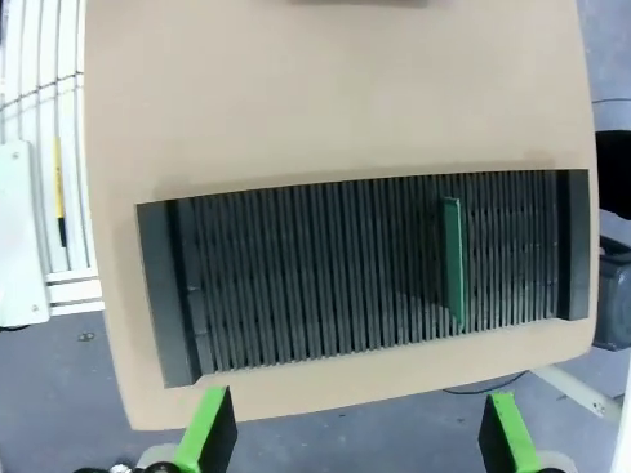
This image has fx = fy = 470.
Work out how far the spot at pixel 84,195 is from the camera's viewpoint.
559 millimetres

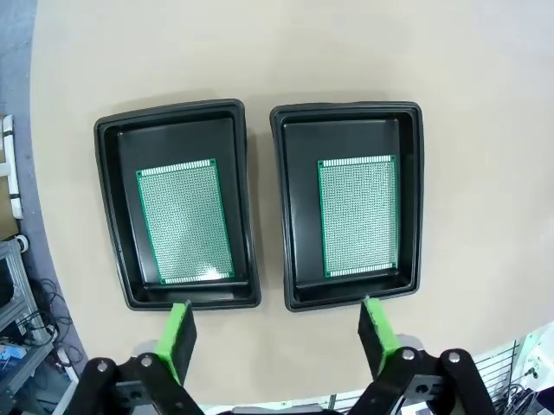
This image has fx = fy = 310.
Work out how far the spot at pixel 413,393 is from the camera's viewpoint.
82 millimetres

